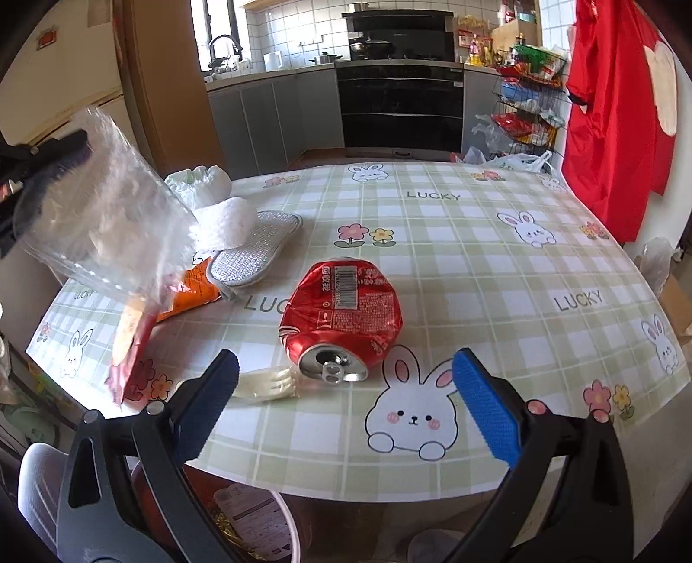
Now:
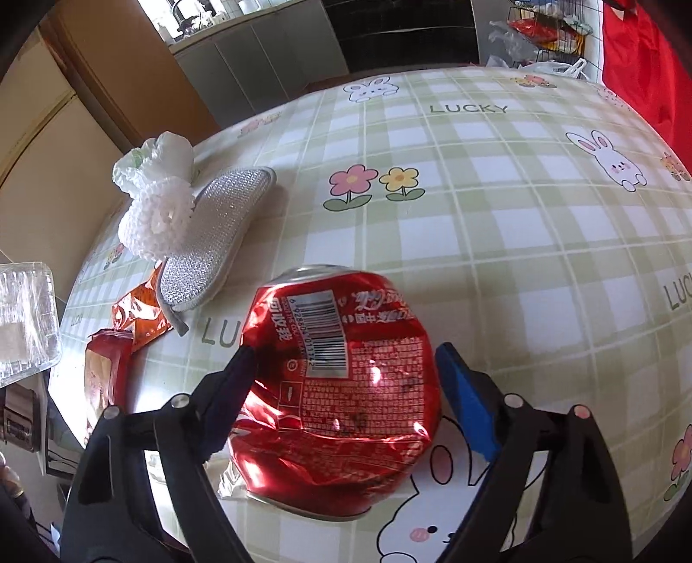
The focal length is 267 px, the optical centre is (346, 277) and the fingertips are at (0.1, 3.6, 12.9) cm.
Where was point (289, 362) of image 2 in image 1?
[325, 303]
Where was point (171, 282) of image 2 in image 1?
[224, 267]
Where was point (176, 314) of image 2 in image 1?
[229, 287]
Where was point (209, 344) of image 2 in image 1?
[250, 310]
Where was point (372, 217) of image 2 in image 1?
[363, 252]
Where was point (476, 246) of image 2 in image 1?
[422, 271]
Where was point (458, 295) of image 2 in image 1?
[409, 292]
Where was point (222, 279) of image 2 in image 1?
[267, 271]
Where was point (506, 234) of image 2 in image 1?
[440, 267]
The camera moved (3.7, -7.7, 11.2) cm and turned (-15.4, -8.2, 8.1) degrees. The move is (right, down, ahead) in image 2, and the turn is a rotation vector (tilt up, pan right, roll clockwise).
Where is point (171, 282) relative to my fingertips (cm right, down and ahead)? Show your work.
In image 1: (224, 267)
Lens distortion: too large to triangulate
Estimated depth ≈ 18.5 cm
Right of the camera ≈ -14.3 cm
Down from the camera ≈ 0.3 cm
From the fingertips = (right, down, depth) - fingertips = (-14.3, 0.3, 18.5) - (0.1, 3.6, 12.9) = (-14.4, -3.3, 5.6) cm
Would the fingertips close on that exact spot? no
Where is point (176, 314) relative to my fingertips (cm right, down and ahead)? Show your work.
In image 1: (229, 287)
Lens distortion: too large to triangulate
Estimated depth ≈ 17.2 cm
Right of the camera ≈ -12.9 cm
Down from the camera ≈ 2.8 cm
From the fingertips = (right, down, depth) - fingertips = (-12.9, 2.8, 17.2) - (0.1, 3.6, 12.9) = (-13.0, -0.8, 4.3) cm
Would the fingertips close on that exact spot? no
